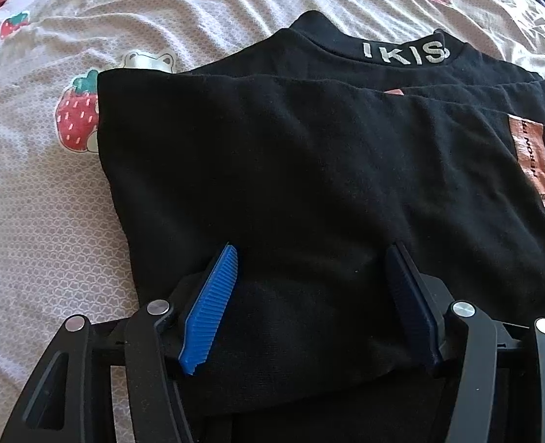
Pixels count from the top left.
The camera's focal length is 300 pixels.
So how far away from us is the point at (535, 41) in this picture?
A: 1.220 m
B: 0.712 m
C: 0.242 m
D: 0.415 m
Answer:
C
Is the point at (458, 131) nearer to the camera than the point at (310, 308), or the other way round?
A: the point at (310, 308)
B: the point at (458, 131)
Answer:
A
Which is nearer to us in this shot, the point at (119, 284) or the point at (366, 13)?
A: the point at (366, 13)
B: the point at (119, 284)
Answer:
B
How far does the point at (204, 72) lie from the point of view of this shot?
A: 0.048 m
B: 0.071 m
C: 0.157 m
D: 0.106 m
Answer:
C
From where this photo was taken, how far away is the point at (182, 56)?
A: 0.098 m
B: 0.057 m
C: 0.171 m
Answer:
C
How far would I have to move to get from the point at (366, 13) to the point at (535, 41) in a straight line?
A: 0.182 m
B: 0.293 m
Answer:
B
